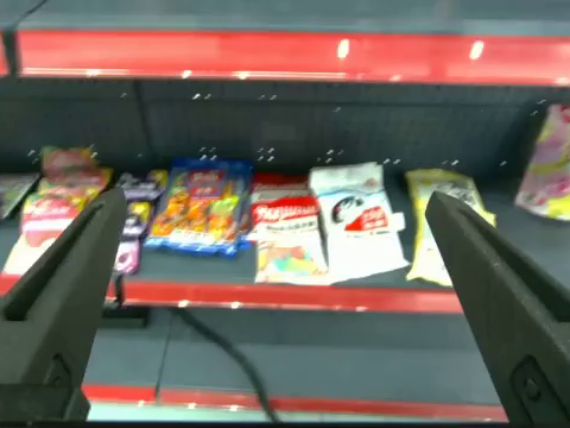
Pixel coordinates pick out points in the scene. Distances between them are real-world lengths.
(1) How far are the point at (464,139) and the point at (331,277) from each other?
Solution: That's roughly 15.7 inches.
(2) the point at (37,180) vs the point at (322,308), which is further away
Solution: I think the point at (37,180).
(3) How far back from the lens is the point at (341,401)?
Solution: Roughly 34.8 inches from the viewpoint.
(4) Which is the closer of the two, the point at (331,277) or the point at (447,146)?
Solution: The point at (331,277), by the look of it.
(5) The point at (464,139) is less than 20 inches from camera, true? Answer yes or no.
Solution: No.
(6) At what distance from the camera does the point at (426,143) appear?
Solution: 31.3 inches from the camera.
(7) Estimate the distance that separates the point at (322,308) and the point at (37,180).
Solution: Looks like 25.0 inches.
